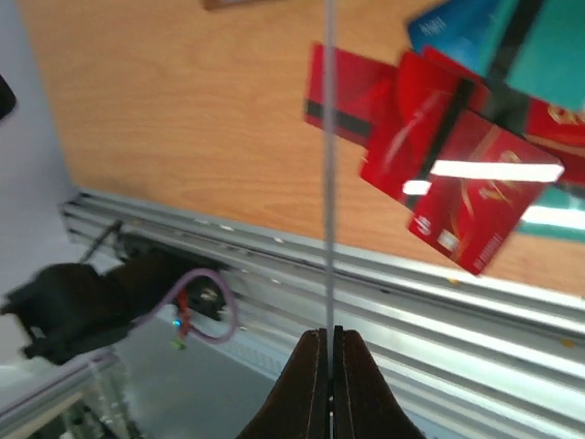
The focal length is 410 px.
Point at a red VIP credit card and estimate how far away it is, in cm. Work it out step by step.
Location: (488, 176)
Opposite edges: (438, 158), (517, 222)
Apparent span = √((517 - 438)² + (222 - 158)²) = 102 px
Physical span ≈ 5.4 cm
Depth = focal length × physical span / apparent span = 410 × 5.4 / 102 = 21.7 cm
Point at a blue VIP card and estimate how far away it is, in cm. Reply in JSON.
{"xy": [453, 28], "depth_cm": 20.3}
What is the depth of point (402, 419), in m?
0.057
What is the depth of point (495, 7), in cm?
18.9
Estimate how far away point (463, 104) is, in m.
0.211
